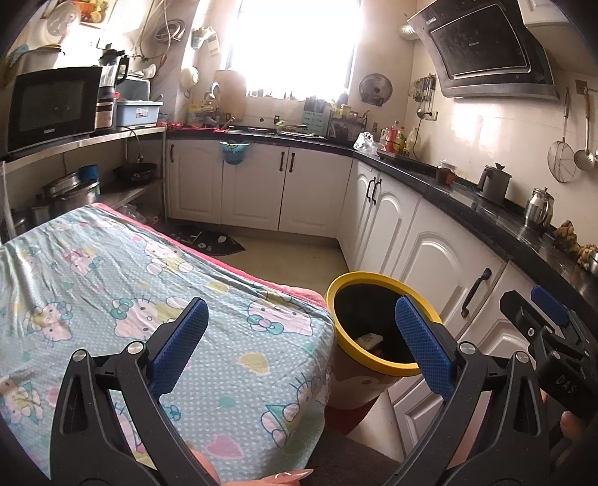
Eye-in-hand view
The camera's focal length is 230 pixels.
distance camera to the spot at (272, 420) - 18 cm
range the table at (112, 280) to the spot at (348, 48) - 234 cm
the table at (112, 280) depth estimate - 29 cm
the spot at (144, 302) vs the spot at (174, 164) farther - The spot at (174, 164)
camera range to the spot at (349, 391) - 39 cm
